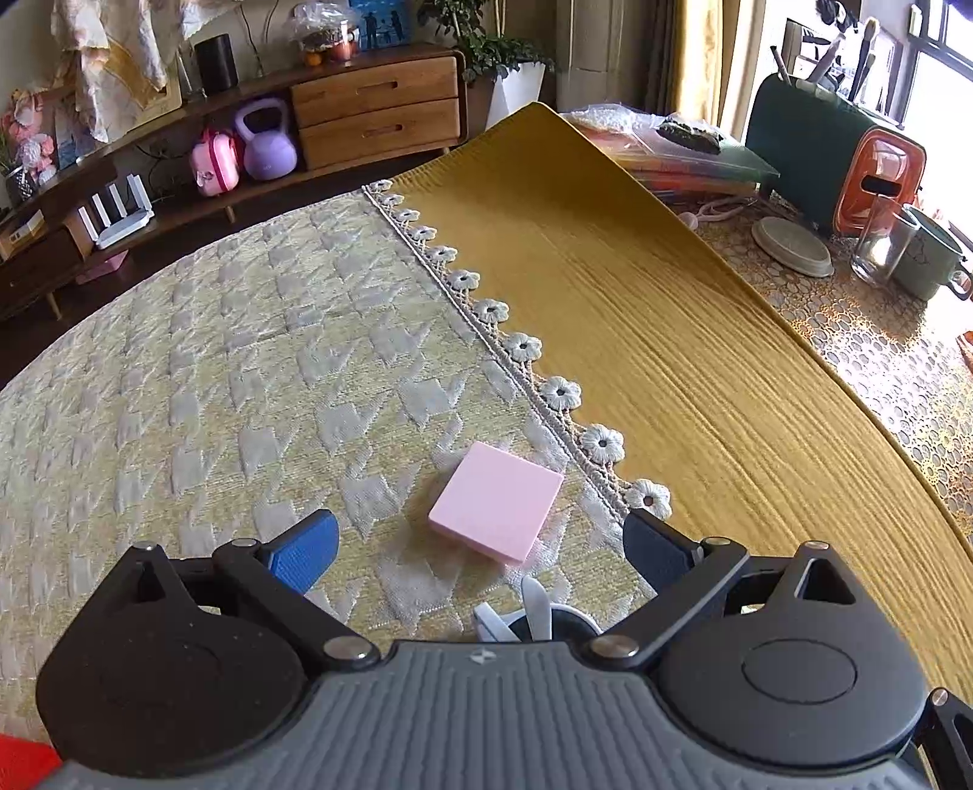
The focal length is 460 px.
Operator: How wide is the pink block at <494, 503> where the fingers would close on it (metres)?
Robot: Roughly 0.04 metres.
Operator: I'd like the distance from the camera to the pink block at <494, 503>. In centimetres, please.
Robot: Roughly 18 centimetres.
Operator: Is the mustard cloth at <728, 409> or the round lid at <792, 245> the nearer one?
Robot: The mustard cloth.
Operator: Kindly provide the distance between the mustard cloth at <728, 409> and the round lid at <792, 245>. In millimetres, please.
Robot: Roughly 227 millimetres.
